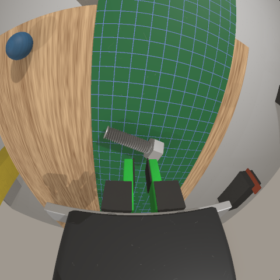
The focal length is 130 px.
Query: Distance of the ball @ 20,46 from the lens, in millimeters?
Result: 77 millimeters
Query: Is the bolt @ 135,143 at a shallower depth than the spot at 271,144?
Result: Yes
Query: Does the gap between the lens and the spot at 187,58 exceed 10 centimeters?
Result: Yes
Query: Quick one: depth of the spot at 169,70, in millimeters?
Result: 149 millimeters
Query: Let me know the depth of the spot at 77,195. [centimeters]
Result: 29.9 centimeters
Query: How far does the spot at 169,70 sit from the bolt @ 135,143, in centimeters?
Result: 11.0 centimeters
